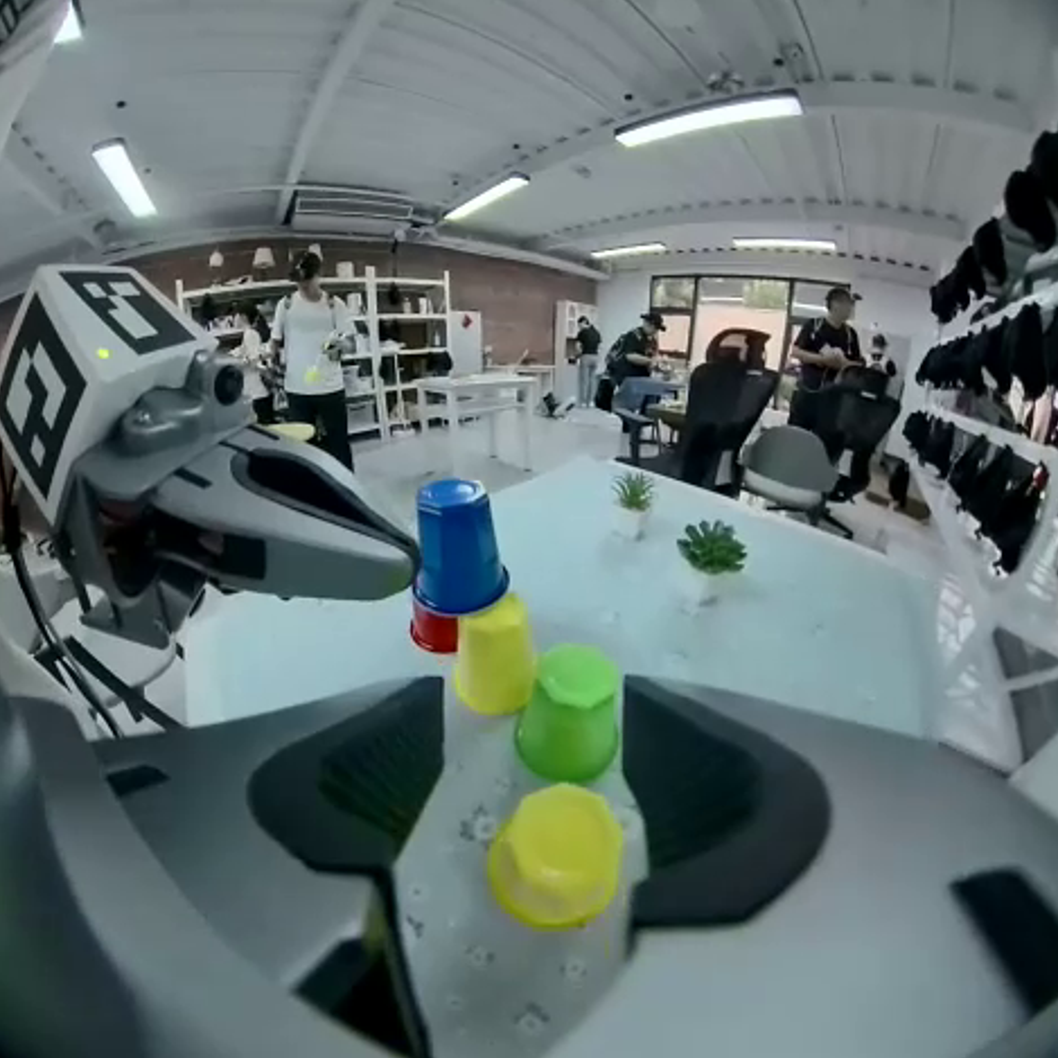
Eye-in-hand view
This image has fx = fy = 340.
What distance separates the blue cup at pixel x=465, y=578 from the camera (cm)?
Depth: 22.0 cm.
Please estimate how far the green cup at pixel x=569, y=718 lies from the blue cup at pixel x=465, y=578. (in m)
Close to 0.107 m.
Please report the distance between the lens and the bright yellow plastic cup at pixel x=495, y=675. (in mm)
I'd say 226 mm.
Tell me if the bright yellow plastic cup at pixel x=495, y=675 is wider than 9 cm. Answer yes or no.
no
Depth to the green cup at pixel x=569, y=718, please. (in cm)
Roughly 16.9 cm from the viewpoint.
